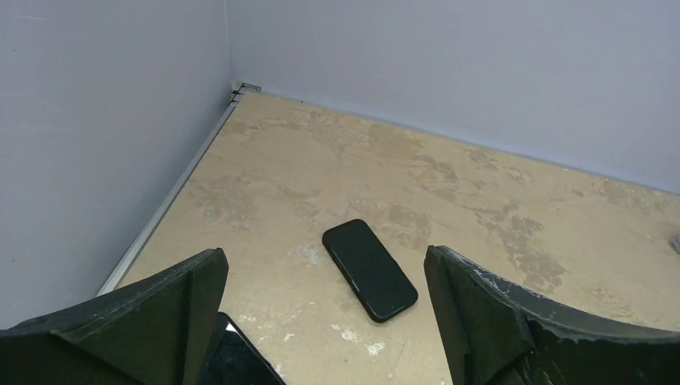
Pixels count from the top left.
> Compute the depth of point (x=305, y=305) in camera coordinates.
Around 44.1cm.
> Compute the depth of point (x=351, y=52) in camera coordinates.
Around 65.8cm.
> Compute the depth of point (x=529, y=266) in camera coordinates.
Around 54.0cm.
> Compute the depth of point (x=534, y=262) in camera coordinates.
Around 54.6cm.
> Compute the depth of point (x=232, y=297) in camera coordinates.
Around 43.1cm.
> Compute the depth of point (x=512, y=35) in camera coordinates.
Around 58.7cm.
